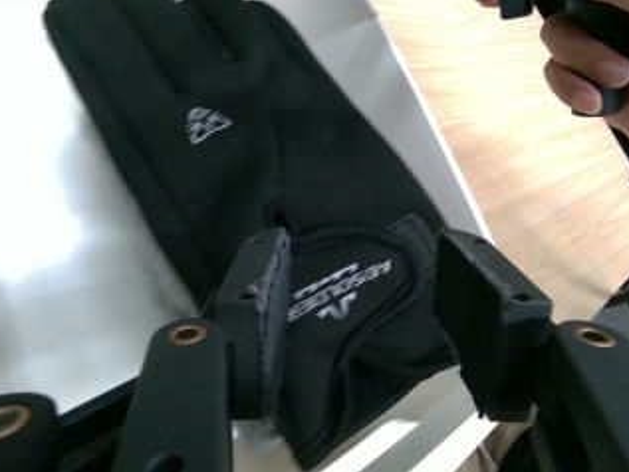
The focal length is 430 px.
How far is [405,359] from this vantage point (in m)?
0.14

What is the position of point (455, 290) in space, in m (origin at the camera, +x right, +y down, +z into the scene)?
(0.030, 0.012, 0.091)

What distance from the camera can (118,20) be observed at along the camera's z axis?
0.540 feet

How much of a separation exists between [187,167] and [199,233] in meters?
0.02

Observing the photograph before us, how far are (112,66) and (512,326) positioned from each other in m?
0.16

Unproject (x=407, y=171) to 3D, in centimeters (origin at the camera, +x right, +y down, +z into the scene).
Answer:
(3.7, -2.5, 16.9)

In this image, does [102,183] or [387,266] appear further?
[102,183]

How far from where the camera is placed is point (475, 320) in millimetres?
81

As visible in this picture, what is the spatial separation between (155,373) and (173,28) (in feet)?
0.50

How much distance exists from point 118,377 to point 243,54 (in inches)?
5.94

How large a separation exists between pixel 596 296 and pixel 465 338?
1.408 feet

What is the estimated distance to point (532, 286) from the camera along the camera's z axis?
0.245 feet

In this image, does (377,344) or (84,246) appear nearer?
(377,344)

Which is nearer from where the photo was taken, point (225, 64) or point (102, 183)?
point (225, 64)

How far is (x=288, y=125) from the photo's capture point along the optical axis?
161mm

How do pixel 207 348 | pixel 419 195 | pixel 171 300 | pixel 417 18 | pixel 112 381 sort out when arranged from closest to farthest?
pixel 207 348 → pixel 419 195 → pixel 112 381 → pixel 171 300 → pixel 417 18

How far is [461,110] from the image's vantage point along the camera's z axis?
1.390ft

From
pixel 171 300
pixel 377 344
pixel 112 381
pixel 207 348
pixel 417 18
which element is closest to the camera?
pixel 207 348

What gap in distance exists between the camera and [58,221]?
0.675ft

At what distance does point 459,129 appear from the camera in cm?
41.0

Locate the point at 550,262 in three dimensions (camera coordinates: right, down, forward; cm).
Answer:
(22.7, 2.6, 40.7)

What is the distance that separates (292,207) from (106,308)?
0.12 m

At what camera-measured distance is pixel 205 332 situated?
68 millimetres
